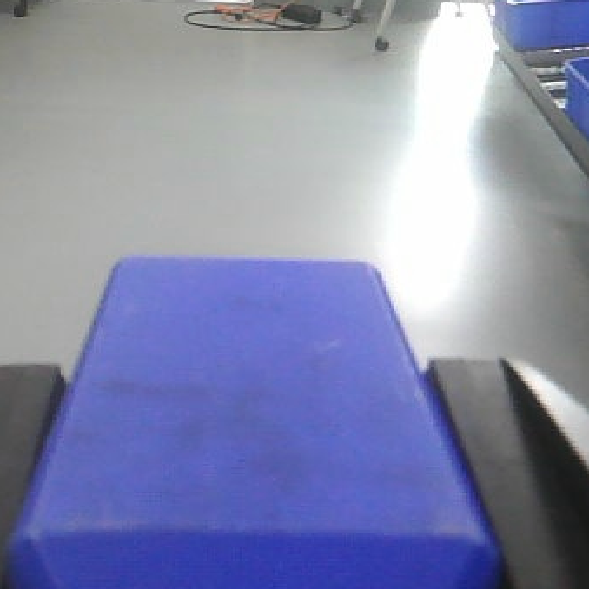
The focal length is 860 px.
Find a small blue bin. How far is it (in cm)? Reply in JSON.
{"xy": [563, 9], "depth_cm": 287.4}
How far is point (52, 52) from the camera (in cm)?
340.1
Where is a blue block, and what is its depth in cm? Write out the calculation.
Location: (251, 469)
Endpoints: (47, 444), (454, 444)
Apparent size = 454 - 47 = 407 px
Physical size ≈ 4.1 cm
Distance = focal length · physical size / apparent size = 860 · 4.1 / 407 = 8.7 cm
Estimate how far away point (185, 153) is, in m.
2.593
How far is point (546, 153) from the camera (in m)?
2.656
